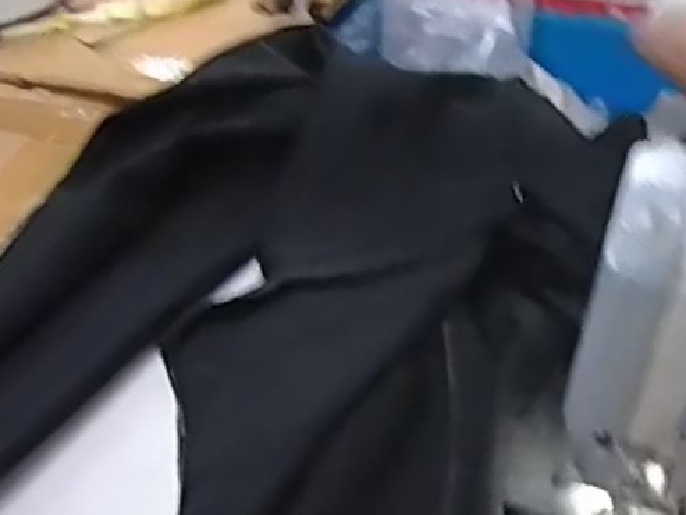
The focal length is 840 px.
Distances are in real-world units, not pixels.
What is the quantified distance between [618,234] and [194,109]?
0.444 metres

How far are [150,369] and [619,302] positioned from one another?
0.333 meters

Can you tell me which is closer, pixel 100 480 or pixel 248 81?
pixel 100 480

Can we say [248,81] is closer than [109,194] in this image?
No

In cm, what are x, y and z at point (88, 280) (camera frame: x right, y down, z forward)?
(-18.7, 1.7, 60.6)

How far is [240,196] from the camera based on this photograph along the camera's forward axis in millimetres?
643

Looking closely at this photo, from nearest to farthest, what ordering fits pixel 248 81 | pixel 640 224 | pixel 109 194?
pixel 640 224, pixel 109 194, pixel 248 81

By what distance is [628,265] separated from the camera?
308mm

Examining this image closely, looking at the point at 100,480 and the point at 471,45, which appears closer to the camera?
the point at 100,480

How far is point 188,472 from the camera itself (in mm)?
481

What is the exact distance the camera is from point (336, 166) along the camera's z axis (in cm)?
64.3

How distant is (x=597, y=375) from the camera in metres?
0.324

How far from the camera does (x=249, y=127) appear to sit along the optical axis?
671mm

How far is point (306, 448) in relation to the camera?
480 millimetres

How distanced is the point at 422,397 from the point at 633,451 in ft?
0.614

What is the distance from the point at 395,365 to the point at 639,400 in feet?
0.703

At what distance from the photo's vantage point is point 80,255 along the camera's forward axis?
614 millimetres

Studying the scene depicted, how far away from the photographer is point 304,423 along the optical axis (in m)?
0.492

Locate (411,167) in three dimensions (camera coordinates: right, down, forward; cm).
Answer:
(4.9, -6.5, 62.8)

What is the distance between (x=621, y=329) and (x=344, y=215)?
1.089 ft

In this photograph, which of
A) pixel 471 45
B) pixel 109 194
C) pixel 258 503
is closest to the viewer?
pixel 258 503

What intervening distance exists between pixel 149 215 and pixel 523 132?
285mm

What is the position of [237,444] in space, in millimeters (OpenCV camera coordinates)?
(-63, 111, 489)
